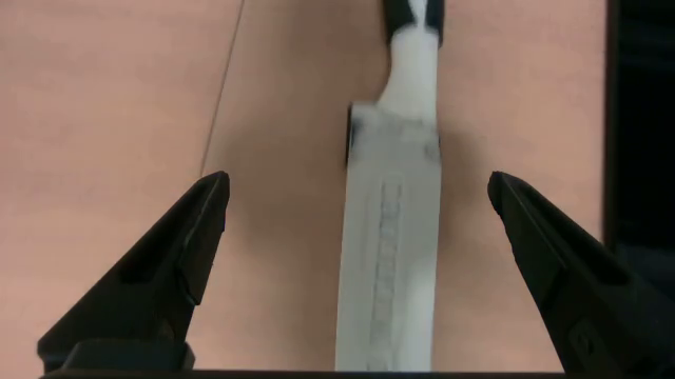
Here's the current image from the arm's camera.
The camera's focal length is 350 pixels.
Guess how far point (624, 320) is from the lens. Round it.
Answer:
About 7 centimetres from the camera.
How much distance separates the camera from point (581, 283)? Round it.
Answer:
Depth: 8 centimetres.
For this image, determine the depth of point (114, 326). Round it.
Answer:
Depth: 7 centimetres.
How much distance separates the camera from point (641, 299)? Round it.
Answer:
7 centimetres from the camera.
